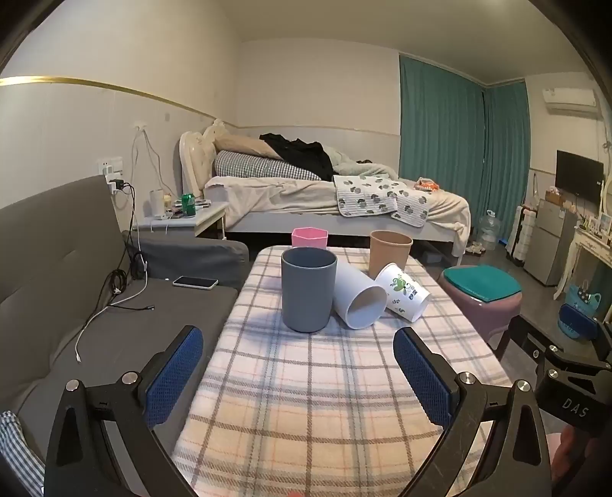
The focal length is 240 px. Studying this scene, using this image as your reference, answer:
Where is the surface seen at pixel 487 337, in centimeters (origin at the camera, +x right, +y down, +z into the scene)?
(49.9, 19.8, 44.4)

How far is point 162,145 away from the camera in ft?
3.670

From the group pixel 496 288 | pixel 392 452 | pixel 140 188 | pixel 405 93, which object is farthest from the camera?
pixel 405 93

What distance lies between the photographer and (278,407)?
200mm

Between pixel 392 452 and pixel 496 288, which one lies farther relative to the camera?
pixel 496 288

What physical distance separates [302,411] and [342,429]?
44 mm

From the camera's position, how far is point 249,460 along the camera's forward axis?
144 mm

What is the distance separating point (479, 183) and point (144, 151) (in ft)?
13.322

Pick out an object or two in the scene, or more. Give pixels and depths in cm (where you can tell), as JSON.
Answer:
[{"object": "grey cup", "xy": [308, 288], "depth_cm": 27.6}, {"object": "plain white cup", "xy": [357, 296]}, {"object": "teal cushion", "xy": [482, 290], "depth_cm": 48.2}, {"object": "plaid-covered table", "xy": [306, 382], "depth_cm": 23.2}, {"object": "grey sofa", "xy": [77, 290]}, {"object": "white flower-print cup", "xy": [403, 292], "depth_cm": 31.6}]

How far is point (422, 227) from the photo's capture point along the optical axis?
1.466 m

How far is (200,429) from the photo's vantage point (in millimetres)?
166

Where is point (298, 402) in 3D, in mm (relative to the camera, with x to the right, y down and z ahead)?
(2, 142, 207)

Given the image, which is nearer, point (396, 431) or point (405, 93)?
point (396, 431)

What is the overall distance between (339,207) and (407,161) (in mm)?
1994

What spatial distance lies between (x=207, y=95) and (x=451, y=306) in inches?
87.83

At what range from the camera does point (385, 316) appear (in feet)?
1.122

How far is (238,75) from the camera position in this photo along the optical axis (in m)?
2.194

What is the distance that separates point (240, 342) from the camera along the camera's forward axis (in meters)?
0.285
